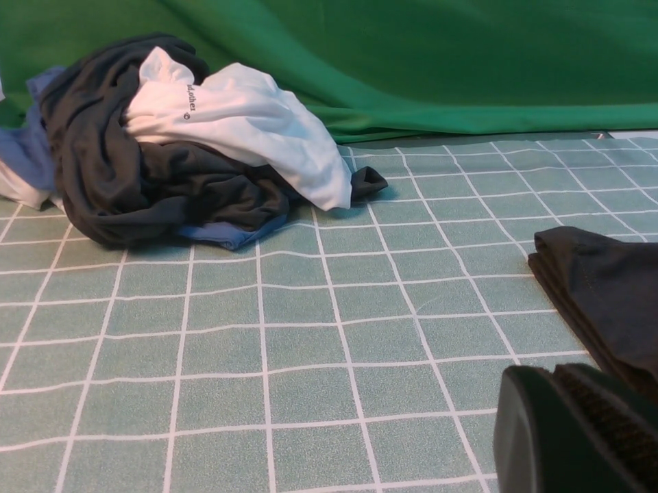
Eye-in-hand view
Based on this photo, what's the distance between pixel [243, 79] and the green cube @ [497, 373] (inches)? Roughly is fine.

I'd need a view that shows the green cube, and this one doesn't.

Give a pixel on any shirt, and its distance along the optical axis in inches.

[657, 302], 15 inches

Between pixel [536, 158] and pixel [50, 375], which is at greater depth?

pixel [536, 158]

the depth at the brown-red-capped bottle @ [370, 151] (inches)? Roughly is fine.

I can't see the brown-red-capped bottle here.

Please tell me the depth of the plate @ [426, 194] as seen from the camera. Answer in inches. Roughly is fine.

The camera can't see the plate from here.

